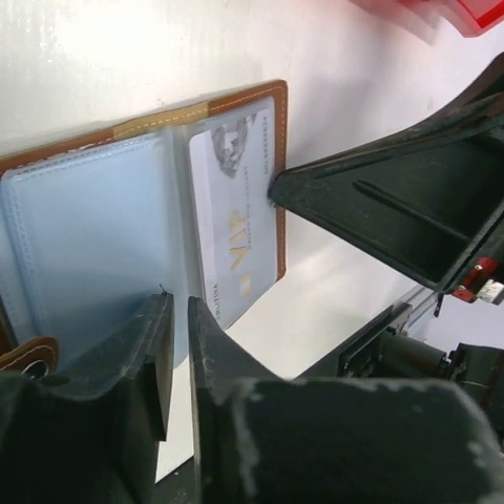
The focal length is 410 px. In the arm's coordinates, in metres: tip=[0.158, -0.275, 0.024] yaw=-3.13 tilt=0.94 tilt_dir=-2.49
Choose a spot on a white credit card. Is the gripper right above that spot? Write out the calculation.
White credit card: at (232, 162)
Going straight down, the gripper lands at: (176, 299)
Gap right in the picture ≈ 0.038 m
Gap up in the picture ≈ 0.045 m
Picture right, in the arm's axes = (cos(yaw), sin(yaw)) = (cos(-3.13), sin(-3.13)) = (-1.000, -0.012)
Picture up, in the arm's axes = (-sin(yaw), cos(yaw)) = (0.012, -1.000)
Move = gap right · picture right + gap up · picture up = 0.038 · (-1.000, -0.012) + 0.045 · (0.012, -1.000) = (-0.037, -0.045) m
New position = tip + move = (0.158, -0.275) + (-0.037, -0.045) = (0.121, -0.320) m
Distance to move = √((-0.037)² + (-0.045)²) = 0.058 m
Lined up (within 0.02 m)? 0.058 ≥ 0.02, so no
